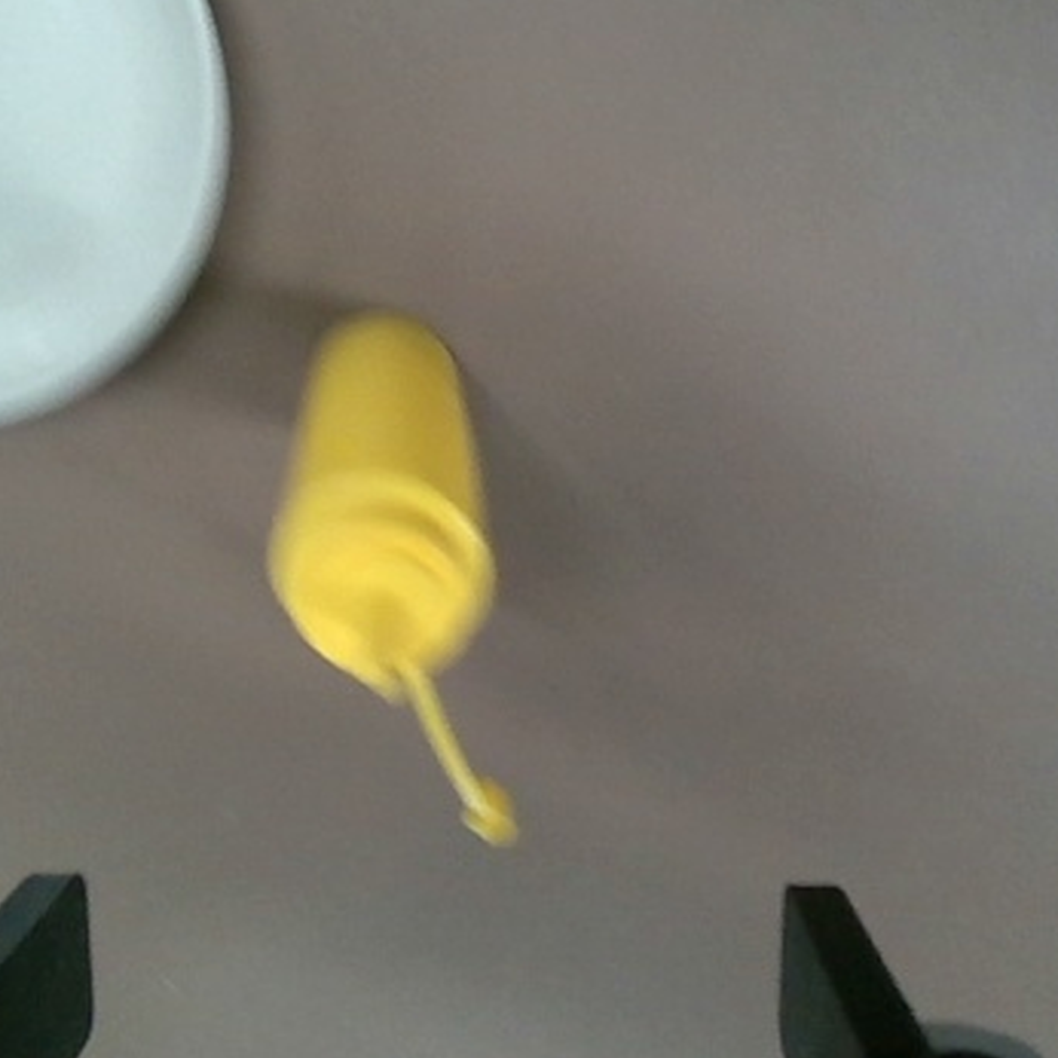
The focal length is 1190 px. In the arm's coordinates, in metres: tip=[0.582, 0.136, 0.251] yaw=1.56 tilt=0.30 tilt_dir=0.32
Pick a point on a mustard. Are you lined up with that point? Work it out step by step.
Mustard: pixel (380, 499)
Going straight down, the gripper lands at: (417, 512)
Gap right in the picture: about -0.009 m
Gap up in the picture: about 0.002 m
Picture right, in the arm's axes = (cos(yaw), sin(yaw)) = (cos(1.56), sin(1.56)) = (0.011, 1.000)
Picture up, in the arm's axes = (-sin(yaw), cos(yaw)) = (-1.000, 0.011)
Move = gap right * picture right + gap up * picture up = -0.009 * (0.011, 1.000) + 0.002 * (-1.000, 0.011) = (-0.002, -0.009) m
New position = tip + move = (0.582, 0.136) + (-0.002, -0.009) = (0.580, 0.127) m
Distance to move = sqrt((-0.002)^2 + (-0.009)^2) = 0.009 m
Lined up (within 0.02 m)? 0.009 < 0.02, so yes
